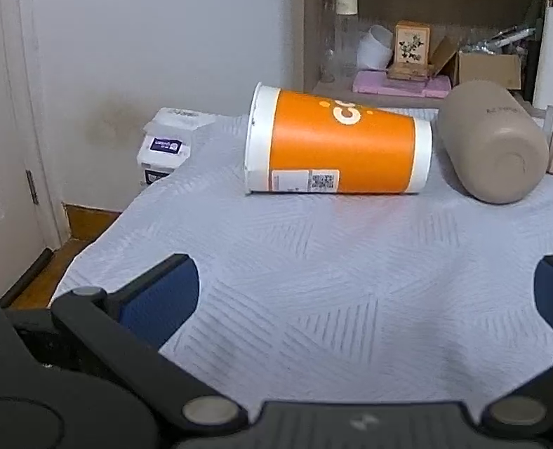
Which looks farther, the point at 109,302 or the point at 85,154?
the point at 85,154

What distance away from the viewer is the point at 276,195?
1.376ft

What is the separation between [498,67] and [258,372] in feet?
2.626

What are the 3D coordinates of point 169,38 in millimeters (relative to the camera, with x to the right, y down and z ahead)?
(-284, -460, 1257)

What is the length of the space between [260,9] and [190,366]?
1.064 metres

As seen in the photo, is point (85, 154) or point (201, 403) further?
point (85, 154)

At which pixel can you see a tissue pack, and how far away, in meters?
[168, 145], 1.054 meters

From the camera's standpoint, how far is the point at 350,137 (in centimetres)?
38.1

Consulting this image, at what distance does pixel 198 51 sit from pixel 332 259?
3.440 feet

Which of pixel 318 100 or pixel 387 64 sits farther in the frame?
pixel 387 64

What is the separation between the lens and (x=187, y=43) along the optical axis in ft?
4.109

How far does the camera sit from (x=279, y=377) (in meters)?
0.256

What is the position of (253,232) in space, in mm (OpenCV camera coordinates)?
(-16, 6, 372)

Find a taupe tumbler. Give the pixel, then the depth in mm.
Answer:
(491,153), 366 mm

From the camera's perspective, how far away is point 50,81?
140.5cm

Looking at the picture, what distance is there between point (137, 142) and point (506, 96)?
1200mm

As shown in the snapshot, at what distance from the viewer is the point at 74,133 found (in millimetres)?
1476

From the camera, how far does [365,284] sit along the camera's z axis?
0.316 m

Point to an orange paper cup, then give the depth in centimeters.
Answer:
[337, 153], 38.2 centimeters

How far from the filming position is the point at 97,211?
159.6 centimetres

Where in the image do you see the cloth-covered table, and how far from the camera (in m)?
(375, 264), 0.334 m
